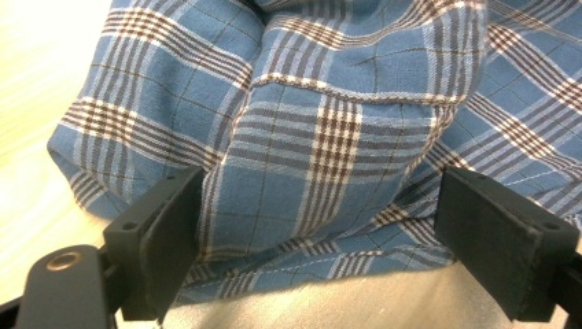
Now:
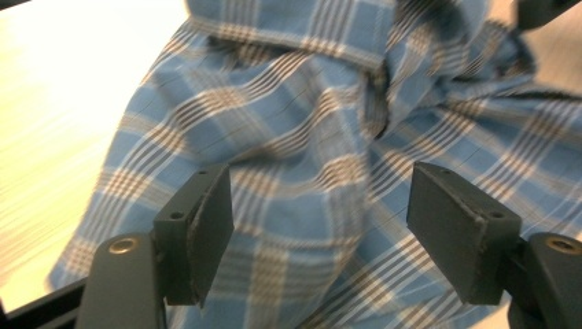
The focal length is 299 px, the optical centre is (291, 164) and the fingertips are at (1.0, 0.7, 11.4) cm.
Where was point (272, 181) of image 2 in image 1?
[336, 32]
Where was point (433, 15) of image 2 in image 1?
out of view
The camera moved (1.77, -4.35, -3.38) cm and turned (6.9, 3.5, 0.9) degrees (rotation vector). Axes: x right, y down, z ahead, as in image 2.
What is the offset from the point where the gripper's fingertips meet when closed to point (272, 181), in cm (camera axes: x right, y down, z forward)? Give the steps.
Same point in image 1: (336, 32)
Lens distortion: small
With the camera's turn undone = (336, 32) rotated by (-6.9, -3.5, -0.9) degrees = (314, 73)
Disparity in y = 73 - 181 = -108 px
Pixels from centre = 73 - 164 = -91 px
Depth = (focal length * move down - pixels from centre * move ahead) / disparity = (299 * (-4.35) - (-91) * (-3.38)) / (-108) = (-1300.65 - 307.58) / (-108) = -1608.23 / (-108) = 14.9 cm
Right of the camera = (x - centre x) * depth / focal length = (272 - 291) * 14.9 / 299 = -0.9 cm
Down from the camera = (y - centre y) * depth / focal length = (181 - 164) * 14.9 / 299 = 0.8 cm
Offset = (right, down, depth) - fingertips = (-0.9, 0.8, 14.9) - (1.0, 0.7, 11.4) = (-1.9, 0.1, 3.5) cm
Is that point where the fingertips would close? no
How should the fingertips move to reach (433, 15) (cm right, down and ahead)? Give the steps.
Same point in image 1: out of view, so can't triangulate
Depth ≈ 15.2 cm
Right of the camera = (x - centre x) * depth / focal length = (433 - 291) * 15.2 / 299 = 7.2 cm
Down from the camera = (y - centre y) * depth / focal length = (15 - 164) * 15.2 / 299 = -7.6 cm
Offset = (right, down, depth) - fingertips = (7.2, -7.6, 15.2) - (1.0, 0.7, 11.4) = (6.2, -8.3, 3.8) cm
Is that point where the fingertips would close? no
